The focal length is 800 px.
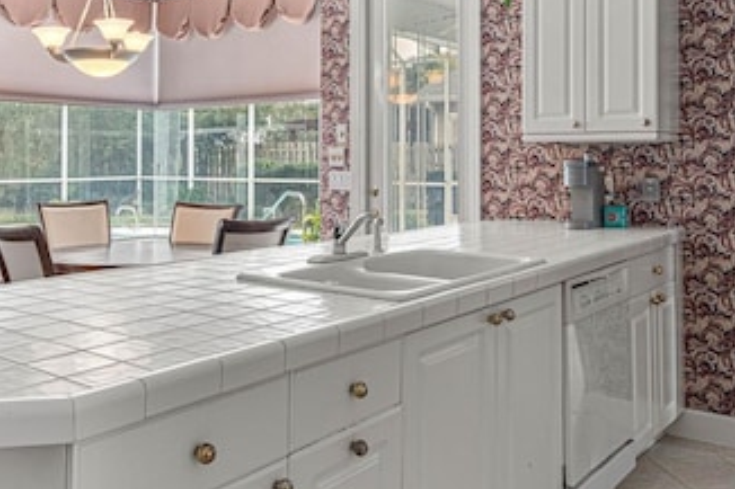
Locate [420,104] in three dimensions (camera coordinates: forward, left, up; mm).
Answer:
(4653, -306, 823)

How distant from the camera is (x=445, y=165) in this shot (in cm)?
459

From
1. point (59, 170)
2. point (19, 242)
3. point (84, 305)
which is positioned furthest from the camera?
point (59, 170)

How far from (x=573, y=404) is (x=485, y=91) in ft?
6.83

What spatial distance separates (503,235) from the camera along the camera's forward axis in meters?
3.42

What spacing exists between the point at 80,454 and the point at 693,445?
10.6 feet

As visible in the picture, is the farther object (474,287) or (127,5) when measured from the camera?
(127,5)

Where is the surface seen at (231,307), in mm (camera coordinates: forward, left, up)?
(1824, 311, -140)

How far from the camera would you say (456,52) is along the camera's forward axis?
4.48 metres

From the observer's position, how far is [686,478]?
11.1 ft

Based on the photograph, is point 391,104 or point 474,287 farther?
point 391,104

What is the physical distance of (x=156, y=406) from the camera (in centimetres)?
126

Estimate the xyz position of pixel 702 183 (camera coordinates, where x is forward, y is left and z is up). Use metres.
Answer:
(3.69, -1.50, 0.28)

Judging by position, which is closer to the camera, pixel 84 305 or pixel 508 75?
pixel 84 305

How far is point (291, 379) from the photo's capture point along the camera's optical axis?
60.3 inches

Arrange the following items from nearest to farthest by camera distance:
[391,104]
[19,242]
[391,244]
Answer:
[391,244]
[19,242]
[391,104]

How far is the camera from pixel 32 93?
521 centimetres

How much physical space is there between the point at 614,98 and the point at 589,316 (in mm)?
1190

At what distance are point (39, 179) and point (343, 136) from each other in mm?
2269

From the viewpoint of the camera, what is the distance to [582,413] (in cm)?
272

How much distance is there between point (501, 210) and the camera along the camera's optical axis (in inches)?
167

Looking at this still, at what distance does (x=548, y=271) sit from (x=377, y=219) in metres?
0.56

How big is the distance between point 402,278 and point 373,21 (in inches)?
107
